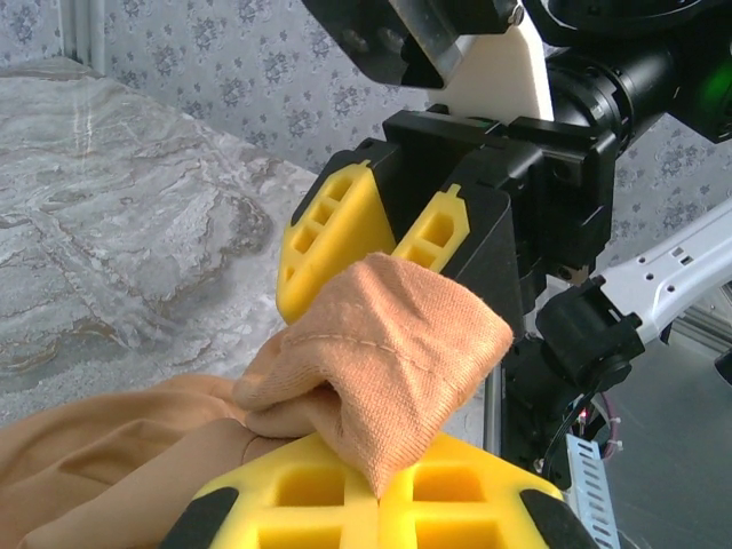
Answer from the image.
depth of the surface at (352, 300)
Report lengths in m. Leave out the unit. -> 0.080
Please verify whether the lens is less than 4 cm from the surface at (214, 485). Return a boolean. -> false
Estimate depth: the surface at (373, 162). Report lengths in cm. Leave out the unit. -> 16.7
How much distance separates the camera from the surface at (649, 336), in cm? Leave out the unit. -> 37.8
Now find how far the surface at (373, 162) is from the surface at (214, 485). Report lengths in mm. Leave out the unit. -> 128
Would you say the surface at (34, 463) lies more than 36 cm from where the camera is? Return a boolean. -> false
